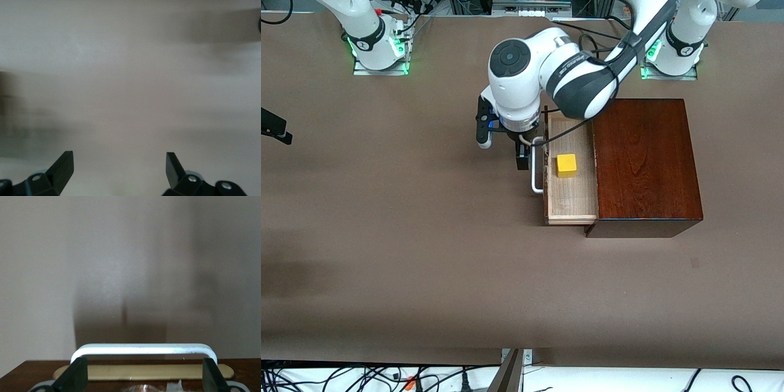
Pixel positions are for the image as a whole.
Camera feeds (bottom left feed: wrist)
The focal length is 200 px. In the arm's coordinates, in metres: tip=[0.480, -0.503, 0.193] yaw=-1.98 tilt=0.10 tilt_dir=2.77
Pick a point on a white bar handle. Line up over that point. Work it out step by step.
White bar handle: at (144, 349)
Spot straight below the gripper: (151, 302)
Offset right in the image ≈ -0.005 m
Offset up in the image ≈ -0.017 m
Image right, in the arm's axes = (cos(yaw), sin(yaw)) = (cos(-1.98), sin(-1.98)) = (-0.398, -0.917)
Image up, in the arm's axes = (-sin(yaw), cos(yaw)) = (0.917, -0.398)
Move = offset right × image right + offset up × image up = -0.005 × (-0.398, -0.917) + (-0.017) × (0.917, -0.398) = (-0.014, 0.011) m
Target = tip + move = (0.480, -0.503) + (-0.014, 0.011) = (0.466, -0.492) m
Length of the move = √((-0.014)² + 0.011²) = 0.018 m
Lined up to begin with (within 0.02 m)? 0.018 < 0.02, so yes
